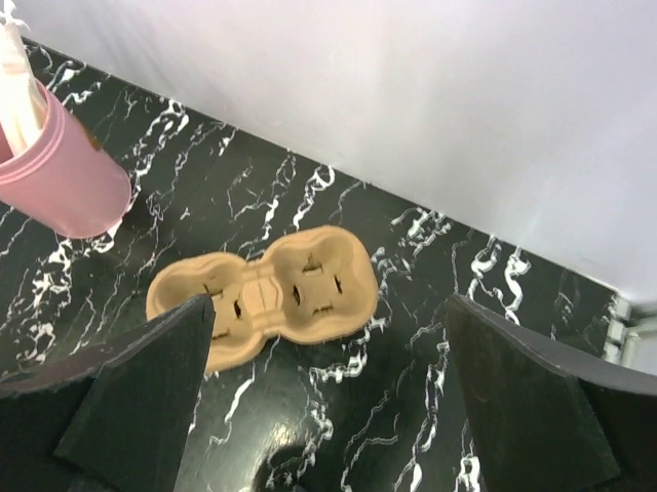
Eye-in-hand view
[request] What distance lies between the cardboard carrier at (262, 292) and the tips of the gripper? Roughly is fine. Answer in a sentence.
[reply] The straight-line distance between the gripper tips and the cardboard carrier at (262, 292) is 238 millimetres.
